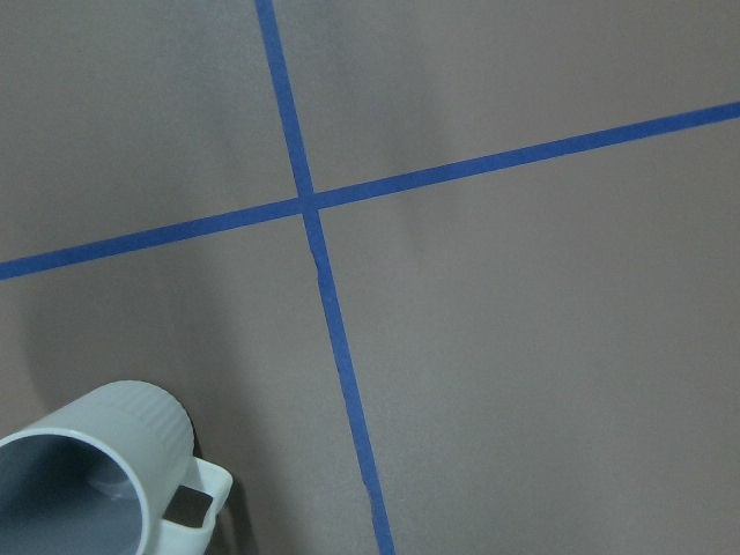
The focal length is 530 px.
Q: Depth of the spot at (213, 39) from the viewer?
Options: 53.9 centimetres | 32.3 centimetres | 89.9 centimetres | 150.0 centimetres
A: 32.3 centimetres
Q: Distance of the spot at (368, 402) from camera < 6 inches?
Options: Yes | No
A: No
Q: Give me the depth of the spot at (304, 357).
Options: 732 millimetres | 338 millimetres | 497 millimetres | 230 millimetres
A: 338 millimetres
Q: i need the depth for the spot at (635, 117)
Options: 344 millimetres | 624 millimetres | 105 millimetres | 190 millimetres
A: 344 millimetres
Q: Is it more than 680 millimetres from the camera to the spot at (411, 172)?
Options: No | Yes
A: No
